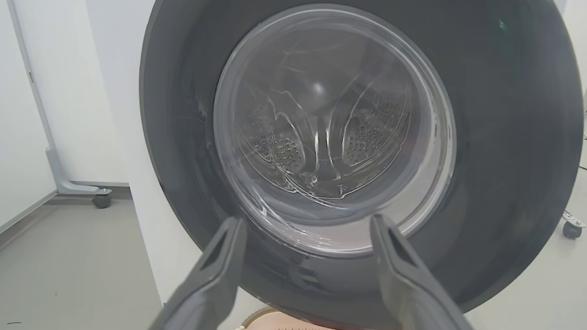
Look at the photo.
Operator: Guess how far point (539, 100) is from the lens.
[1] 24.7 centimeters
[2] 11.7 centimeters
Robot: 1
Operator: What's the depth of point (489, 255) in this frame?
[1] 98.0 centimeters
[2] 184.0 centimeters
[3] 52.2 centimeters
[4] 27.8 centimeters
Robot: 4
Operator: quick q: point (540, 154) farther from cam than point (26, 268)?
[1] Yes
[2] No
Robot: 2
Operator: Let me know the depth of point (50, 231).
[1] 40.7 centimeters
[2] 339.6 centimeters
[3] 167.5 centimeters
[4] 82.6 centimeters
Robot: 4
